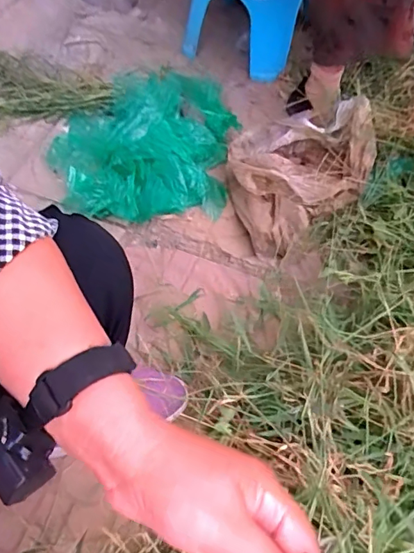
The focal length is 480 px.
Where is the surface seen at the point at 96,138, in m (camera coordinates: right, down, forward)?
(-0.243, -0.298, 1.064)

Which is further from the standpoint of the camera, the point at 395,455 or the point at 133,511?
the point at 395,455

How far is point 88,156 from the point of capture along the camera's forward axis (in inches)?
41.17

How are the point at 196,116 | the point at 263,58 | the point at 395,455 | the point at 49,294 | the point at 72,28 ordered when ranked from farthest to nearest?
1. the point at 72,28
2. the point at 263,58
3. the point at 196,116
4. the point at 395,455
5. the point at 49,294

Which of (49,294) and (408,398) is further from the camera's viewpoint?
(408,398)

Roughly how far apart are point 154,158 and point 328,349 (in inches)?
22.01

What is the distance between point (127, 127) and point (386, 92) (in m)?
0.58

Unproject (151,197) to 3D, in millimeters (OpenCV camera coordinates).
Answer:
(-119, -162, 1022)

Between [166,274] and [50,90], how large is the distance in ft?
1.93

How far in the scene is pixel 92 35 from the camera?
137.7cm

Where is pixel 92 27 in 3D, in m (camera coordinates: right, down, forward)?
(-0.326, -0.694, 1.400)

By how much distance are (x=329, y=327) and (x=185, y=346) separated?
10.69 inches

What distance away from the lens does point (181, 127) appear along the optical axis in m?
1.06

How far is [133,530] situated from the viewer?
668mm

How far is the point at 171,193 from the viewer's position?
39.36 inches

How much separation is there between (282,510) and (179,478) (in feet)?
0.22

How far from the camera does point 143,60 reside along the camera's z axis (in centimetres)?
132.5

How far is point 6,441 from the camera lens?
0.28 meters

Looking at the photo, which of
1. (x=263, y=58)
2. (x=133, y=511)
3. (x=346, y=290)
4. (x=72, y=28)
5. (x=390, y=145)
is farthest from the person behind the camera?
(x=72, y=28)

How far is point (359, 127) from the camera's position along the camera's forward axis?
0.97 meters

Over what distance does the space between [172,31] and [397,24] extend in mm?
661

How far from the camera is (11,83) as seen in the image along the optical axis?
1.19 metres

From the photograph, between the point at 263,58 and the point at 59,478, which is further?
the point at 263,58
